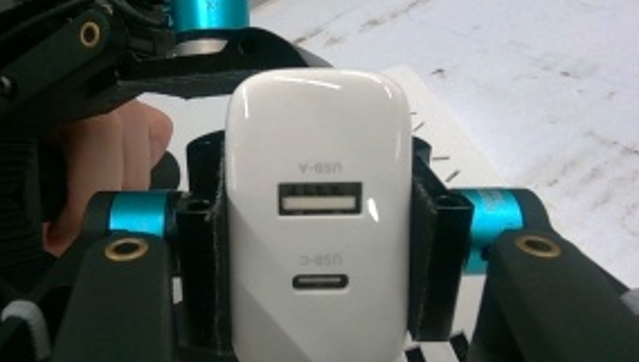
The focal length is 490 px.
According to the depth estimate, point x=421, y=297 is 8.9 centimeters from the camera.
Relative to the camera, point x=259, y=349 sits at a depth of 8.4 centimeters.
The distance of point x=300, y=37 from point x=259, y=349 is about 41.6 centimeters.
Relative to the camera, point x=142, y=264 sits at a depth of 6.9 centimeters.
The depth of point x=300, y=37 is 46.6 centimeters.
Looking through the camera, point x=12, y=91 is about 10.2 centimeters away.
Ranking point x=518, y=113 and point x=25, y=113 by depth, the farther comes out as point x=518, y=113.
